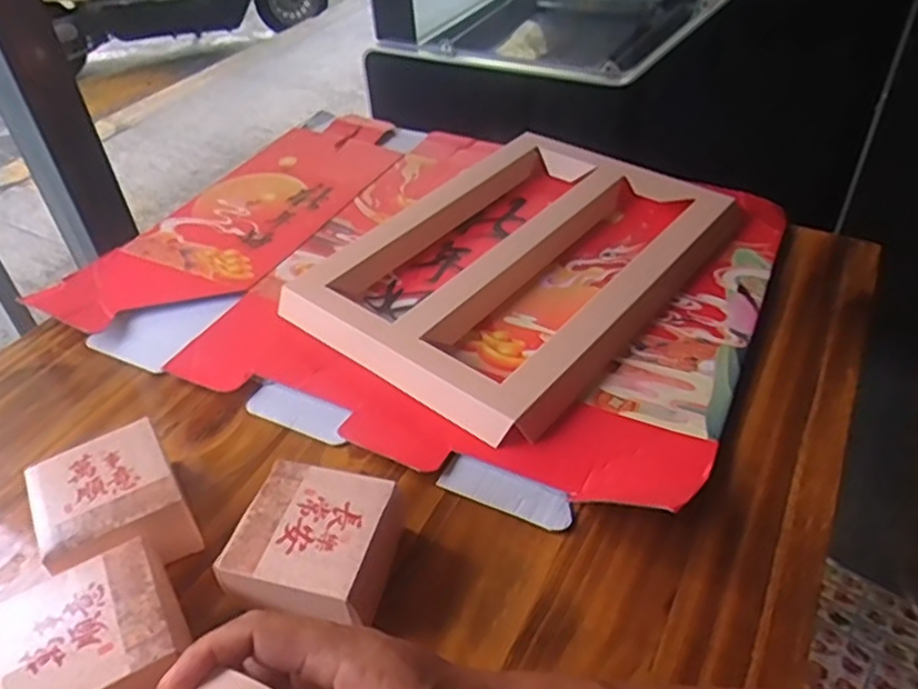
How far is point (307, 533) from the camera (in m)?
0.416
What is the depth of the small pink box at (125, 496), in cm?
47.1
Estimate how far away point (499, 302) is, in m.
0.660
